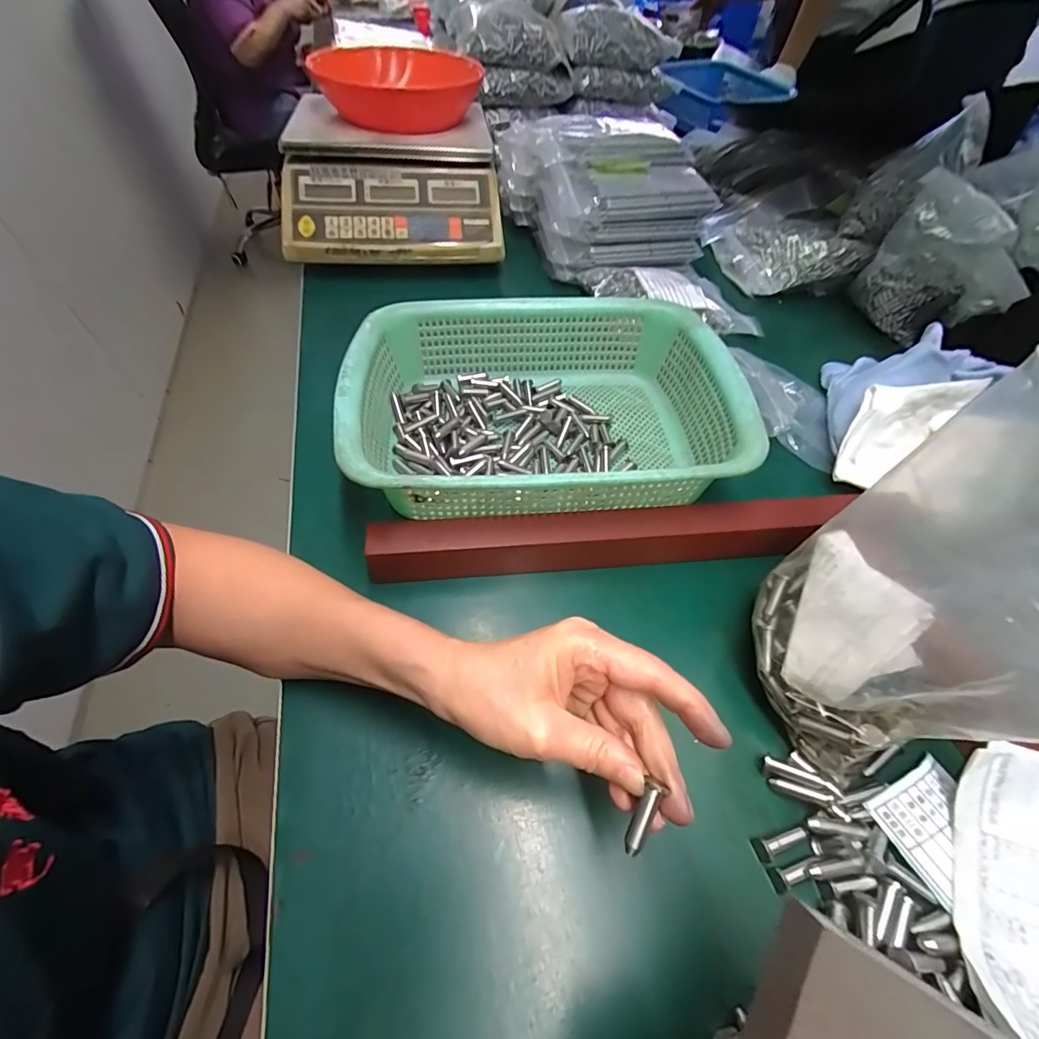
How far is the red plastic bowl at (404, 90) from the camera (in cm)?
61.0
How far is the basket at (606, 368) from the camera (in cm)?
38.0
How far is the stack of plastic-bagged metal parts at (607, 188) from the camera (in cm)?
62.3
